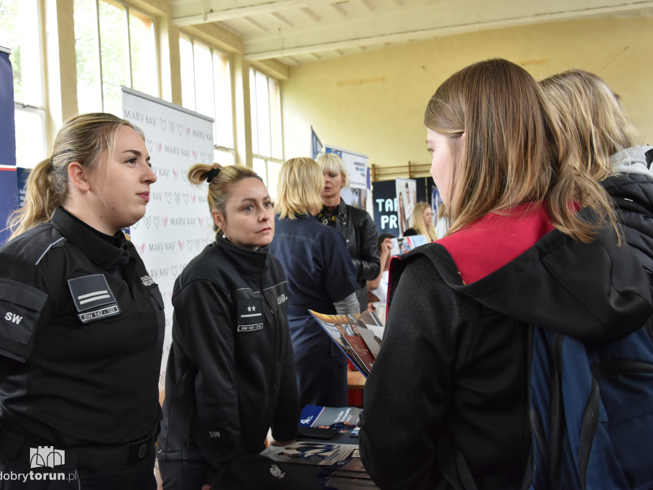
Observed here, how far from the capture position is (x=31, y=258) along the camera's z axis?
3.82 feet

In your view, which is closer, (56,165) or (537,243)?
(537,243)

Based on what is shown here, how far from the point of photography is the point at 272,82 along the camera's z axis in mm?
12464

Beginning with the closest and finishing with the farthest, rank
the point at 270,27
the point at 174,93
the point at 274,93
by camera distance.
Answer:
the point at 174,93, the point at 270,27, the point at 274,93

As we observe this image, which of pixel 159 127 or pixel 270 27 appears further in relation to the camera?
pixel 270 27

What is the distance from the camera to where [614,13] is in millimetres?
10595

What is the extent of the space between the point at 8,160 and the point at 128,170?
3.96 feet

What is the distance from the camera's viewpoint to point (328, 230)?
2.54m

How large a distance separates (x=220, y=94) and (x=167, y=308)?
24.5 ft

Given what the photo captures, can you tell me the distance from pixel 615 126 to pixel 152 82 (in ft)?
26.9

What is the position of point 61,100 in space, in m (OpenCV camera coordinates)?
(-3.14, -1.72, 6.06)

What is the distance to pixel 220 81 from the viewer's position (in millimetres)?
10267

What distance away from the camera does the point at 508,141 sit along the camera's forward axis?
2.82ft

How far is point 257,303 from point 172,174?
1857 mm

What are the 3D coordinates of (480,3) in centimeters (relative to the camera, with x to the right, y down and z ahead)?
(278, -434, 914)

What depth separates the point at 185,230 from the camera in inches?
137

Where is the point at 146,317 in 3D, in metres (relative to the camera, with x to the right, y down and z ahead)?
(-0.48, 0.19, 1.36)

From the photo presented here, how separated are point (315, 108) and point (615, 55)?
6.72m

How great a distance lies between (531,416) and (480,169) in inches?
16.0

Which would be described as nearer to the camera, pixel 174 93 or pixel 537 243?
pixel 537 243

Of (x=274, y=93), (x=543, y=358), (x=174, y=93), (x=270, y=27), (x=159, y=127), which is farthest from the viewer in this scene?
(x=274, y=93)

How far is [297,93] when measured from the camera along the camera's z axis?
12647mm

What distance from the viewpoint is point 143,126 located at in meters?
3.09
